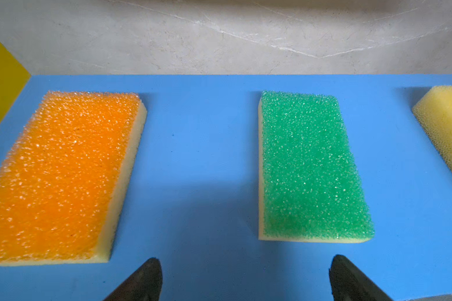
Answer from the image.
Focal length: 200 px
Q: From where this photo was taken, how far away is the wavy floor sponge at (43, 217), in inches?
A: I'd say 4.4 in.
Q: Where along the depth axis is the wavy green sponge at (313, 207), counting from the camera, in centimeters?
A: About 12.3 cm.
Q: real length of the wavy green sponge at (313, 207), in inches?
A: Best guess, 4.5 in.
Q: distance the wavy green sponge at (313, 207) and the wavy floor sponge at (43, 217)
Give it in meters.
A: approx 0.158 m
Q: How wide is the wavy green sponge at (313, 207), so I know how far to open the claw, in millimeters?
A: 68 mm, roughly.
